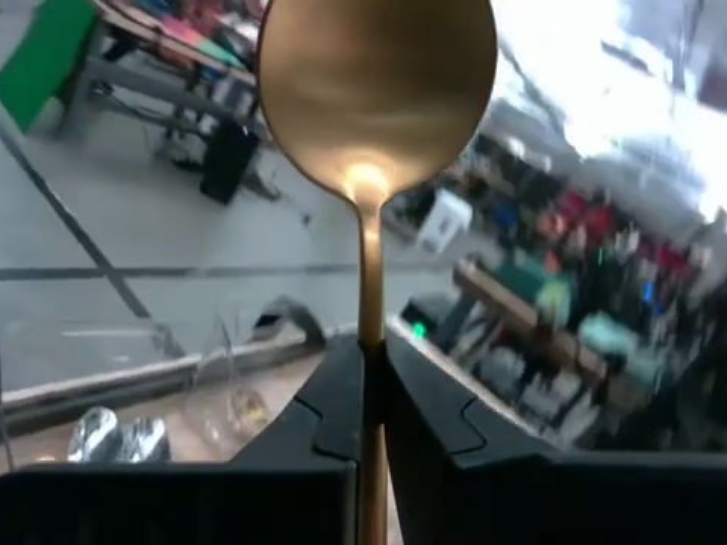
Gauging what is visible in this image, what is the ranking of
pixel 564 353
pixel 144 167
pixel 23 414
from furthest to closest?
pixel 144 167 → pixel 564 353 → pixel 23 414

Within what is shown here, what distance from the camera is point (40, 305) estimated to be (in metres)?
1.699

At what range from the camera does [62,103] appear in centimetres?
295.9

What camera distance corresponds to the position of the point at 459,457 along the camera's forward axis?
59 mm

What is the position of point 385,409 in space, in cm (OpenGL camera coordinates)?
(0.4, -2.4, -8.8)

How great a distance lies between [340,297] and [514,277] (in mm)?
1547

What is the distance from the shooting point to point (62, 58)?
8.925 feet

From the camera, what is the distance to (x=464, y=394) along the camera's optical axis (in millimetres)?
78

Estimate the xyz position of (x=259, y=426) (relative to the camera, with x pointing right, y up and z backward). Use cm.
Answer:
(-10.6, -15.6, -48.9)

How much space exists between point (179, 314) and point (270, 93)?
219.5cm

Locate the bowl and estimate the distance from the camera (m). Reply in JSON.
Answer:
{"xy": [376, 76], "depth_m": 0.106}

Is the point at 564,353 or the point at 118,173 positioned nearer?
the point at 564,353

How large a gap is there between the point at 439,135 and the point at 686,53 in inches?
192.43

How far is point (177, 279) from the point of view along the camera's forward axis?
2366mm

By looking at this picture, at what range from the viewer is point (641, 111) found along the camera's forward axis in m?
4.278

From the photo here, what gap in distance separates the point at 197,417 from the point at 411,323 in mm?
1842

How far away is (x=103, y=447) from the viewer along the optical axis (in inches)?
13.91

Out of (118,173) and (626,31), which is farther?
(626,31)
